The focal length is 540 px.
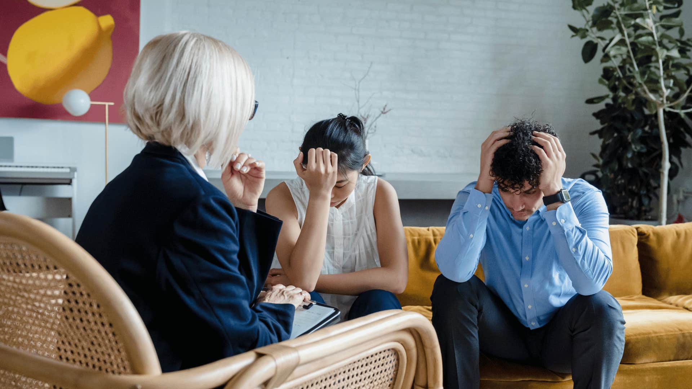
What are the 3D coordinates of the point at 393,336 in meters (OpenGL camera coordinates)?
(0.09, -0.26, -0.98)

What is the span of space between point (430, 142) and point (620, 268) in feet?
10.0

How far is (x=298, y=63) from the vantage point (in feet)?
16.0

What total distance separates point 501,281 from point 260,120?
3.49 metres

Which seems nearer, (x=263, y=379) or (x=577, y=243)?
(x=263, y=379)

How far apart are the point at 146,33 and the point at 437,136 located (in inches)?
109

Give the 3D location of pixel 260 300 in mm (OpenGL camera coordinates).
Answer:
(-183, -228, -1170)

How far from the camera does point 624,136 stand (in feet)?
15.4

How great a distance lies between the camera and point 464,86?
17.4 ft

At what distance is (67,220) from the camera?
4.31 meters

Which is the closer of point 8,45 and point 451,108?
point 8,45

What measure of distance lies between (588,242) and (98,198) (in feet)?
4.28

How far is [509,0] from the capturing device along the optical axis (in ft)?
17.4

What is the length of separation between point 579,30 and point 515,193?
3487mm

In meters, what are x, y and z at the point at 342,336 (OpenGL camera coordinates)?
(-0.01, -0.23, -0.87)

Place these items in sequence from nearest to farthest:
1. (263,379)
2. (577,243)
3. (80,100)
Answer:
(263,379)
(577,243)
(80,100)

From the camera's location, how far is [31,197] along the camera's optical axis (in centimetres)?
416

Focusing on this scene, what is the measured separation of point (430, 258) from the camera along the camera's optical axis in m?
2.27

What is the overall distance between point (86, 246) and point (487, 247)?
129cm

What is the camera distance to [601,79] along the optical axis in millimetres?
4598

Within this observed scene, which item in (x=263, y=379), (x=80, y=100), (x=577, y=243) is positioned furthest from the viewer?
(x=80, y=100)

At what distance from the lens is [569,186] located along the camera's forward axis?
5.92 ft

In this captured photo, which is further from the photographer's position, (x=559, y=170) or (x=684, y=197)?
(x=684, y=197)
